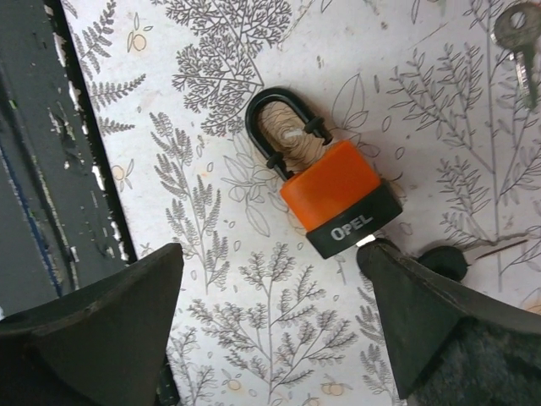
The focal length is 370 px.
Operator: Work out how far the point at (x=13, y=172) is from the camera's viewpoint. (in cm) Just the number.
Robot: 22.8
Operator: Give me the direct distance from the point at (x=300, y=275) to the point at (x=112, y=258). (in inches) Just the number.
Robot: 4.8
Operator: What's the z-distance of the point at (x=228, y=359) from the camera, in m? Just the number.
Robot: 0.242
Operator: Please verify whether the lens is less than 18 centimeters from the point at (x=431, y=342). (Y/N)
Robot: Y
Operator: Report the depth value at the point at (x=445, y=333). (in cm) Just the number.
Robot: 8.2
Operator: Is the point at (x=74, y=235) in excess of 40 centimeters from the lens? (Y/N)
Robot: N
